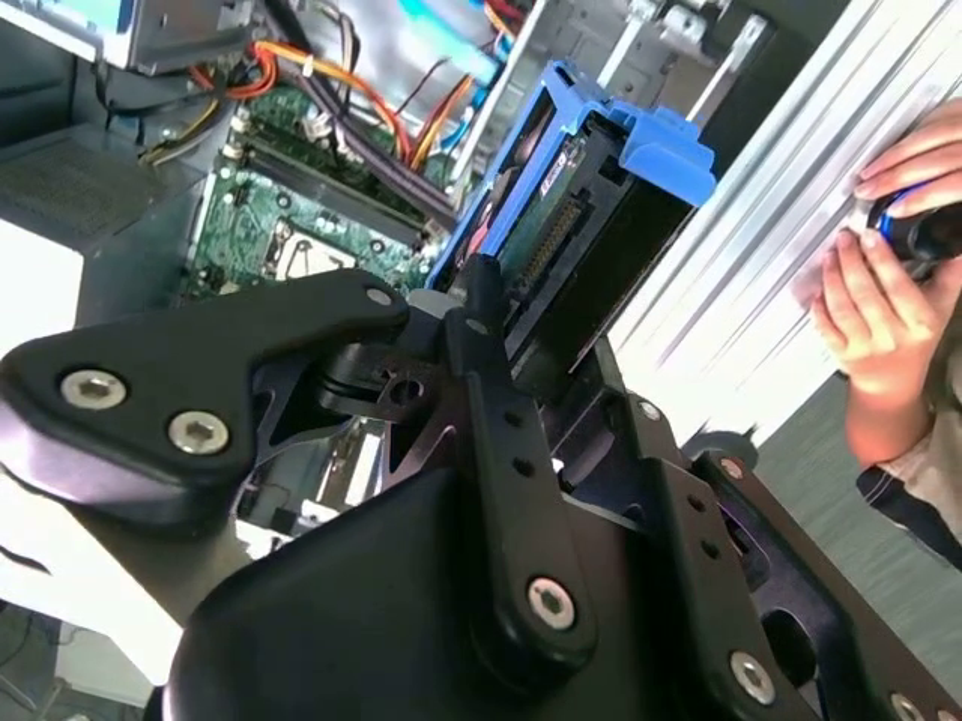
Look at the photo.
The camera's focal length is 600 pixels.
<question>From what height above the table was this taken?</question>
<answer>It's 43.3 cm up.</answer>
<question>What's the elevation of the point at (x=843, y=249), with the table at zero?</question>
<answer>It's 1.5 cm up.</answer>
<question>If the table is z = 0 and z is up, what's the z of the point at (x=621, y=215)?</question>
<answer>It's 31.0 cm up.</answer>
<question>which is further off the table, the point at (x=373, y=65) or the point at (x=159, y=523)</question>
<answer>It's the point at (x=159, y=523).</answer>
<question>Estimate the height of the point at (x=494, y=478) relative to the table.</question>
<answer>Its height is 37.5 cm.</answer>
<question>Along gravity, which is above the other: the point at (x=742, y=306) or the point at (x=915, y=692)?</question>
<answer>It's the point at (x=915, y=692).</answer>
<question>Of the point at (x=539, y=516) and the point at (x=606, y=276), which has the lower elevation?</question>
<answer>It's the point at (x=606, y=276).</answer>
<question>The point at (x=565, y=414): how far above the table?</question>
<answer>It's 32.0 cm up.</answer>
